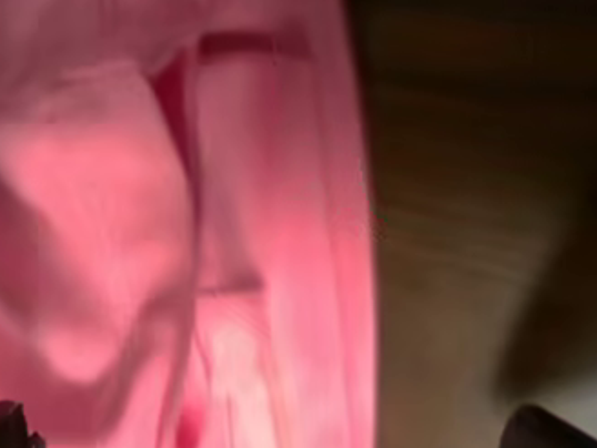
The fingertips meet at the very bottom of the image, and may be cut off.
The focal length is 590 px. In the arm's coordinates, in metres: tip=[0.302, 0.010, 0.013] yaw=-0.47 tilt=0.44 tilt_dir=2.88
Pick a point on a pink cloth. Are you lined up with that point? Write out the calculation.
Pink cloth: at (26, 153)
Spot straight below the gripper: (309, 357)
Offset right in the picture ≈ -0.043 m
Offset up in the picture ≈ 0.040 m
Picture right, in the arm's axes = (cos(yaw), sin(yaw)) = (cos(-0.47), sin(-0.47)) = (0.892, -0.453)
Picture up, in the arm's axes = (-sin(yaw), cos(yaw)) = (0.453, 0.892)
Move = offset right × picture right + offset up × picture up = -0.043 × (0.892, -0.453) + 0.040 × (0.453, 0.892) = (-0.020, 0.055) m
Goal = tip + move = (0.302, 0.010) + (-0.020, 0.055) = (0.282, 0.065) m
Length of the move = √((-0.020)² + 0.055²) = 0.059 m
Lined up (within 0.02 m)? 0.059 ≥ 0.02, so no
